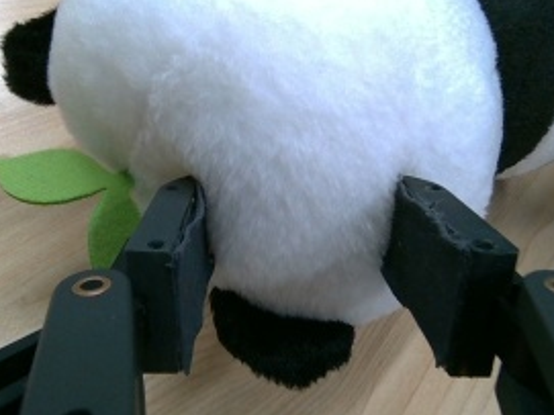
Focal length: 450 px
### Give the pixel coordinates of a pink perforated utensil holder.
Not found

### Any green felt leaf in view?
Yes

